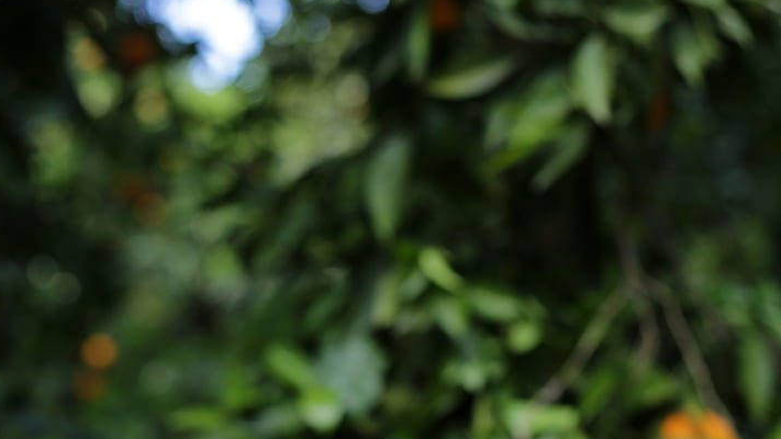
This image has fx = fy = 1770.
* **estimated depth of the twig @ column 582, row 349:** 122 centimeters
